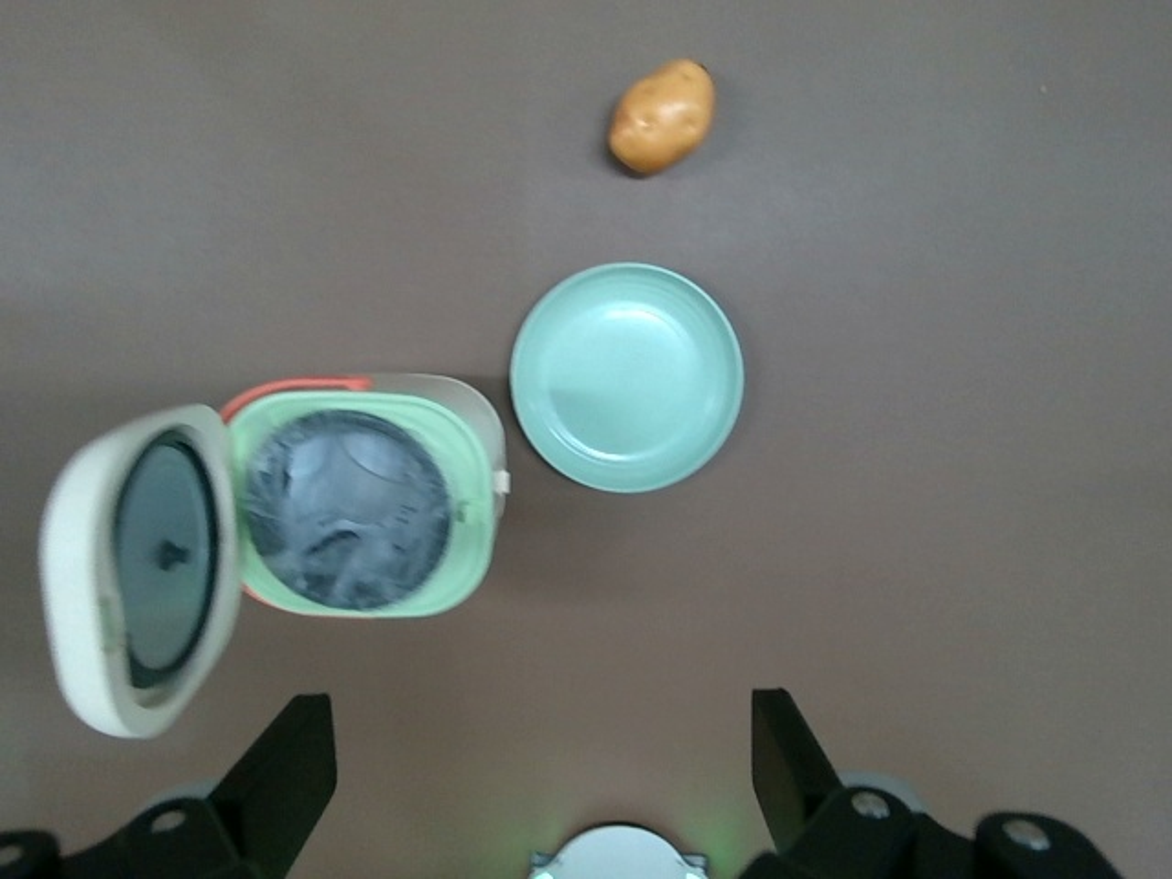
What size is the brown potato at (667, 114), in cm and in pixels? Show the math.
Physical size ≈ 9.2 cm
Edge pixels: (612, 151), (712, 84)
Size in pixels = √((712 - 612)² + (151 - 84)²) = 120 px
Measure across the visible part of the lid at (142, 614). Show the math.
Physical size ≈ 16.4 cm
Edge pixels: (128, 423), (152, 735)
Size in pixels = √((152 - 128)² + (735 - 423)²) = 313 px
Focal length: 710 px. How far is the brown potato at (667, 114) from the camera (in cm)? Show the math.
Depth = focal length × physical size / size in pixels = 710 × 9.2 / 120 = 54.4 cm
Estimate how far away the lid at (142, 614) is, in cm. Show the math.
Depth = focal length × physical size / size in pixels = 710 × 16.4 / 313 = 37.2 cm
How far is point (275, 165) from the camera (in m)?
0.594
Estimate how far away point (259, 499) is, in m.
0.464
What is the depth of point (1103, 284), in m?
0.619
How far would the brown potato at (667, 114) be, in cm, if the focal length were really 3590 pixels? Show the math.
Depth = focal length × physical size / size in pixels = 3590 × 9.2 / 120 = 275.2 cm
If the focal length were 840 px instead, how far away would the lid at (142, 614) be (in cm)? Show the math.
Depth = focal length × physical size / size in pixels = 840 × 16.4 / 313 = 44.0 cm
